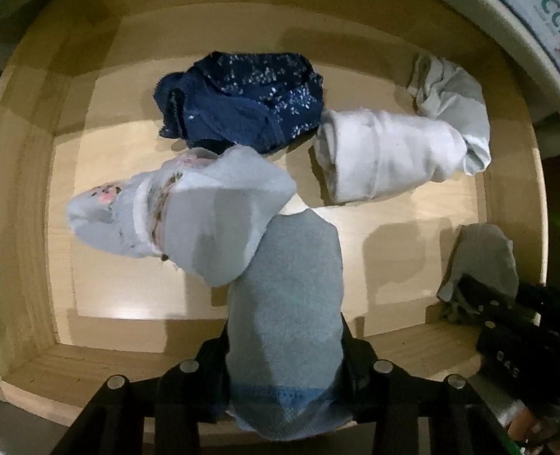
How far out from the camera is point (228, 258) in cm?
8.6

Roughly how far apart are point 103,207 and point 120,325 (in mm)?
80

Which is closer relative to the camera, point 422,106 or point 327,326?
point 327,326

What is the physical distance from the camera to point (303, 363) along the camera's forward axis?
0.075 m

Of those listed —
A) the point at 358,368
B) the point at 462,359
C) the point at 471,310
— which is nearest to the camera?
the point at 358,368

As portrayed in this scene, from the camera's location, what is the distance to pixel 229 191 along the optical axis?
0.087 m

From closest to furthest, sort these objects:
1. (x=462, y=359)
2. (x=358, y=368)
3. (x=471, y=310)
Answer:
1. (x=358, y=368)
2. (x=462, y=359)
3. (x=471, y=310)

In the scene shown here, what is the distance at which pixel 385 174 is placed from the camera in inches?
4.92

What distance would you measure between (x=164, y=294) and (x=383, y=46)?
10.74 inches

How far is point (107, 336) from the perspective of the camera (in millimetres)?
129

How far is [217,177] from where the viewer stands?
0.088 meters

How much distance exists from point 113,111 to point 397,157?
18.3 cm

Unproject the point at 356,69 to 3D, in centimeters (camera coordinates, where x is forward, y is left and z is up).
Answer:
(17.1, -6.1, 13.0)

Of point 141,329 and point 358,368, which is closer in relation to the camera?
point 358,368

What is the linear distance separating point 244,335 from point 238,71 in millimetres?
131

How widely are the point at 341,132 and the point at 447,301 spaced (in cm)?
16.8

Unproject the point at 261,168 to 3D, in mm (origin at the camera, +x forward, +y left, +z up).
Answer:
(90, 7, 21)

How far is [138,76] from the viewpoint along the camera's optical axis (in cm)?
13.8

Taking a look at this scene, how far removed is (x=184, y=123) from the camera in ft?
0.380

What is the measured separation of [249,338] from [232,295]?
2.0 centimetres

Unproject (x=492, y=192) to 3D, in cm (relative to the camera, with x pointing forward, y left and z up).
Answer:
(18.6, -21.2, 4.1)

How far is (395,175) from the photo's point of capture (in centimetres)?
12.6
